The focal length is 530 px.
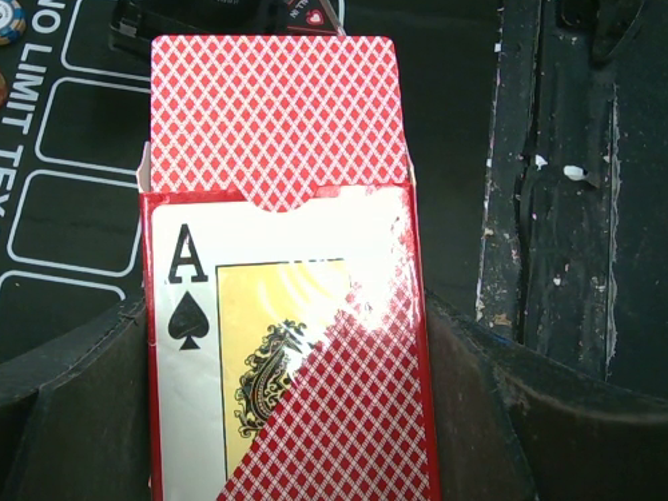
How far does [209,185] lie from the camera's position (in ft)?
0.395

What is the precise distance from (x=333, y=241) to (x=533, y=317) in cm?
32.6

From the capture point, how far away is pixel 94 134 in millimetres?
391

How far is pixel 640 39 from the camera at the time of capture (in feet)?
1.521

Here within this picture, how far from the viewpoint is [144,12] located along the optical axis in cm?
27.8

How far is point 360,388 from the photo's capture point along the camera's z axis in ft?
0.260

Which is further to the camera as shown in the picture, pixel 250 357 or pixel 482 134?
pixel 482 134

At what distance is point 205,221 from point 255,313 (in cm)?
2.4

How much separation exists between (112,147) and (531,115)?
1.110 ft

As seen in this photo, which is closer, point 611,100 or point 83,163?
point 83,163

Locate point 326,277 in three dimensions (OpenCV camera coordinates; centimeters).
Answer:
(-0.2, 0.6, 12.1)

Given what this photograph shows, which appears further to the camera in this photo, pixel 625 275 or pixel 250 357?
pixel 625 275

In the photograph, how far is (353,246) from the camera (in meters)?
0.123

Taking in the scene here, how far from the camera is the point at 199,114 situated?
0.124 m

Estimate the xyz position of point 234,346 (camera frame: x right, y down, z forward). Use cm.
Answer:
(-1.8, 1.8, 9.6)

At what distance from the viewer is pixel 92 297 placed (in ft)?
1.209

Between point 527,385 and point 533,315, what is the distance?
1.155 ft

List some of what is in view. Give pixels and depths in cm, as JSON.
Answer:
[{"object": "mat", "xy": [54, 242], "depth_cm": 37.2}, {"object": "dark marker", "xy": [311, 6], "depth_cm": 42.6}, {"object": "deck", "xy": [273, 108], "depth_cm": 12.8}]
